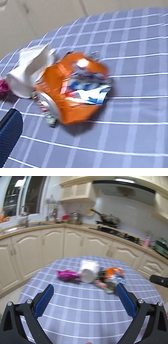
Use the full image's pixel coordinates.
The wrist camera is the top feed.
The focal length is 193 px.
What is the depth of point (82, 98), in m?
0.242
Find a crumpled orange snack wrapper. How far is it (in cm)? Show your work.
Location: (74, 92)
Opposite edges: (49, 111), (98, 61)
Size in pixels = √((98 - 49)² + (111 - 61)²) = 70 px
Physical size ≈ 9.0 cm
Distance = focal length × physical size / size in pixels = 193 × 9.0 / 70 = 24.8 cm
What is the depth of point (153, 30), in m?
0.332
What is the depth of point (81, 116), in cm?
22.5
